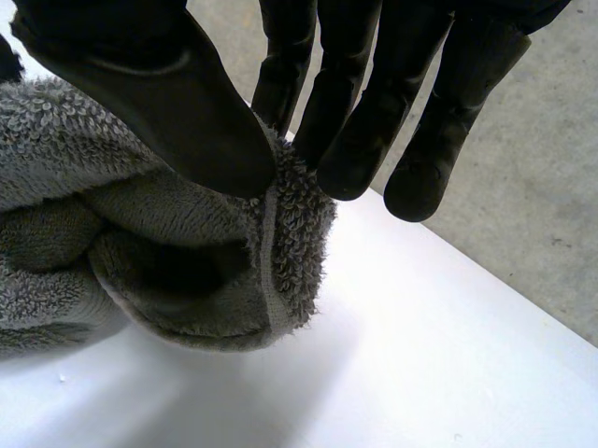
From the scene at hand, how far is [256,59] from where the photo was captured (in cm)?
79.6

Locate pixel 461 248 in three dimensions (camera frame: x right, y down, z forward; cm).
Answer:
(30.1, 5.1, 66.8)

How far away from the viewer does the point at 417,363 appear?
1.366ft

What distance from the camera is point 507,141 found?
1.973 ft

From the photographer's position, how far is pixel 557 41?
0.55 metres

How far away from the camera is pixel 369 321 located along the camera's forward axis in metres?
0.44

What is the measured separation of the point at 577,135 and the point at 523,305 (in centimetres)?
28.1

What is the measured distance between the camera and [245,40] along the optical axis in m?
0.80

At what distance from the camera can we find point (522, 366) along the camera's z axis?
0.48 meters

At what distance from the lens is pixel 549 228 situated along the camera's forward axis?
59.7 cm

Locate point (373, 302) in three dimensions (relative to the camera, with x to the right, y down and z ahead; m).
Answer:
(0.098, 0.103, 0.463)

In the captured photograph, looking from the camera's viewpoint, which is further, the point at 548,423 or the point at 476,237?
the point at 476,237

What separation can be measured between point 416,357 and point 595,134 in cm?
44.0

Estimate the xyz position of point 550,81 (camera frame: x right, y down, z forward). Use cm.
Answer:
(39.1, -21.4, 55.9)

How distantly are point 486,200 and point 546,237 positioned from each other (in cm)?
10.9

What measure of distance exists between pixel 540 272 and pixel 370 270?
0.33 metres

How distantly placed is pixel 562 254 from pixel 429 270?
0.23 metres

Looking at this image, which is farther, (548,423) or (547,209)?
(547,209)

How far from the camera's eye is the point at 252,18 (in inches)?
30.70

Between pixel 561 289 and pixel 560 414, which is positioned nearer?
pixel 560 414

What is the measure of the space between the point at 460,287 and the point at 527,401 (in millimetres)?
178
